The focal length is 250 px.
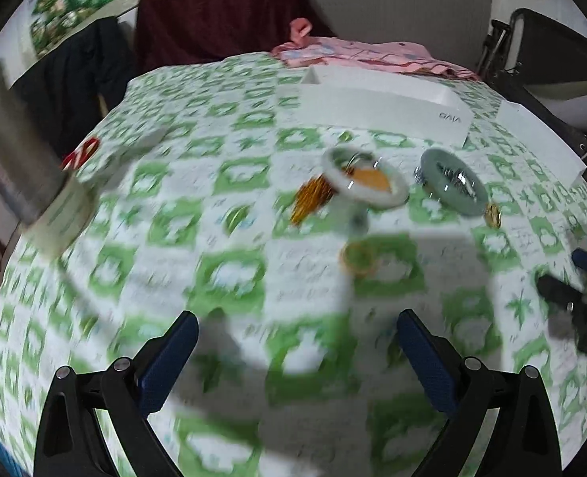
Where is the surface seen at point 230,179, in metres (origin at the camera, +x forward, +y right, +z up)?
(0.187, -0.051, 0.047)

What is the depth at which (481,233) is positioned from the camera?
0.145m

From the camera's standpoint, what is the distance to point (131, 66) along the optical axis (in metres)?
0.458

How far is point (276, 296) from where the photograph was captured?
0.128 m

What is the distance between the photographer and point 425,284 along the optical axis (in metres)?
0.126

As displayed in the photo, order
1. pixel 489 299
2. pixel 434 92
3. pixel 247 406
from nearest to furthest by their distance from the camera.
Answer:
1. pixel 247 406
2. pixel 489 299
3. pixel 434 92

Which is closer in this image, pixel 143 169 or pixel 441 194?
pixel 441 194

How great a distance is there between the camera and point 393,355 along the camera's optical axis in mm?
104

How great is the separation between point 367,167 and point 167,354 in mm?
168

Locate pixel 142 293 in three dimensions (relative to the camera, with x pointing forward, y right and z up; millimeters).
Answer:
(130, -95, -34)

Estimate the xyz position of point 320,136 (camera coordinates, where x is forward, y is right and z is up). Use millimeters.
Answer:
(223, 26, 100)

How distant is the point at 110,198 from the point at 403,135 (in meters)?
0.302

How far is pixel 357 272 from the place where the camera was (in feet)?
0.438

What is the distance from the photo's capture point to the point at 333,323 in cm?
11.6

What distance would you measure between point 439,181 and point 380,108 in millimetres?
102

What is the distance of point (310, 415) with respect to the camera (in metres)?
0.090

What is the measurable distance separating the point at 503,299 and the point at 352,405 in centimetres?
11.9

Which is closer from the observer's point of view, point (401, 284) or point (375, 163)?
point (401, 284)

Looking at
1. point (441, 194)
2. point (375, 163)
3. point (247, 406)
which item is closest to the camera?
point (247, 406)

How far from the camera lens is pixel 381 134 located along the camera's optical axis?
224 mm

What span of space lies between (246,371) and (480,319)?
0.442 feet

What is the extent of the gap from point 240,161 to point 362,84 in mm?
187

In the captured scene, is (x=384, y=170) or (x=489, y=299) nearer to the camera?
(x=489, y=299)
